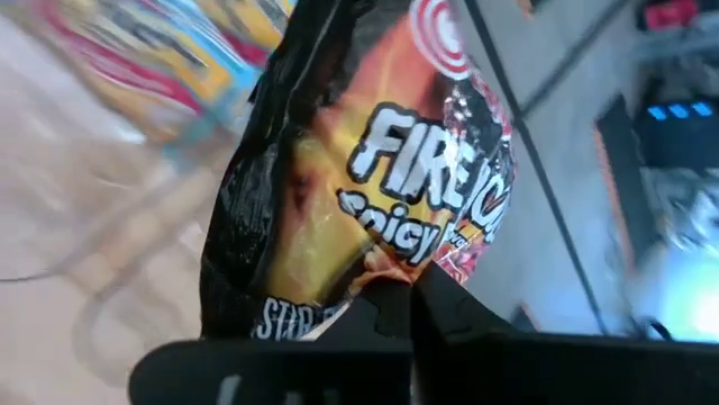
Pixel (x=182, y=178) sits deeper in the scene than the dark maroon-black noodle packet seen at (x=371, y=181), by 21 cm.
The distance of the dark maroon-black noodle packet seen at (x=371, y=181) from pixel (x=446, y=330) is about 4 cm.
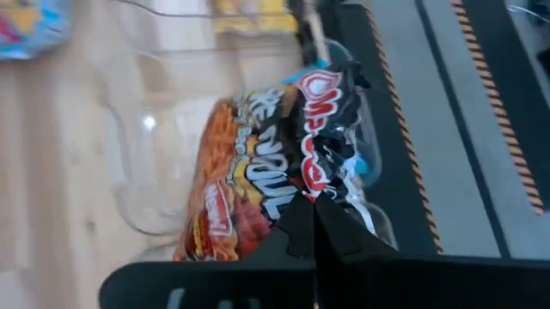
Pixel (x=508, y=98) sits deeper in the scene than the dark noodle packet seen at (x=266, y=172), by 173 cm.
The distance of pixel (x=13, y=183) from pixel (x=85, y=120) is about 9 cm.
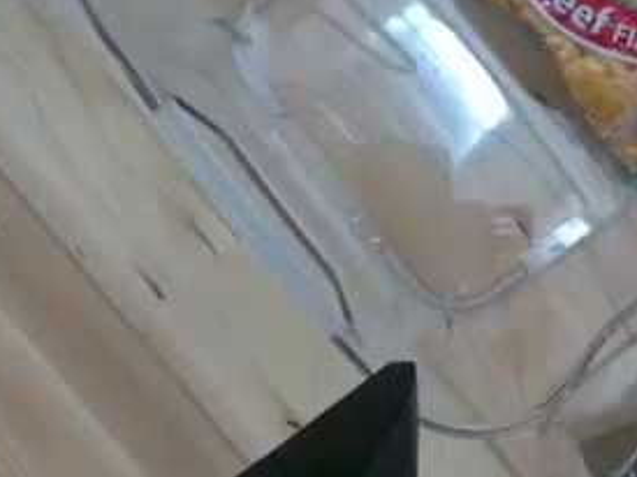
Pixel (x=35, y=253) sits deeper in the scene than pixel (x=376, y=385), by 21 cm.
The distance of pixel (x=154, y=170) from pixel (x=381, y=207) is about 9 cm.
